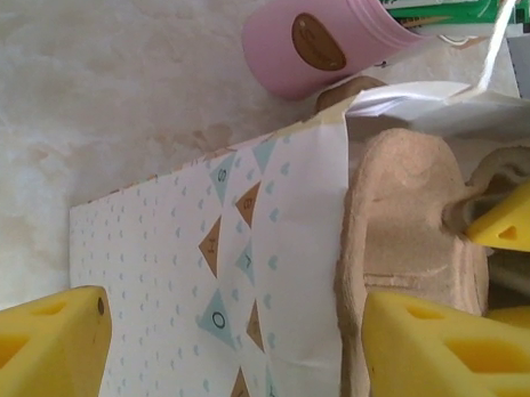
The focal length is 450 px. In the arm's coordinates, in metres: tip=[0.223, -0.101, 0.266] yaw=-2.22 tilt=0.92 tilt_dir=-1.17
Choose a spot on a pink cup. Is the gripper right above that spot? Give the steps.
Pink cup: at (304, 50)
Going straight down, the gripper lands at: (29, 292)
Offset right in the image ~ 0.178 m
Offset up in the image ~ 0.198 m
Image right, in the arm's axes = (cos(yaw), sin(yaw)) = (cos(-2.22), sin(-2.22)) = (-0.605, -0.797)
Image up, in the arm's axes = (-sin(yaw), cos(yaw)) = (0.797, -0.605)
Move = offset right * image right + offset up * image up = 0.178 * (-0.605, -0.797) + 0.198 * (0.797, -0.605) = (0.050, -0.262) m
New position = tip + move = (0.223, -0.101) + (0.050, -0.262) = (0.273, -0.363) m
Distance to move = sqrt(0.050**2 + (-0.262)**2) = 0.267 m
Lined up (within 0.02 m)? 0.267 >= 0.02, so no
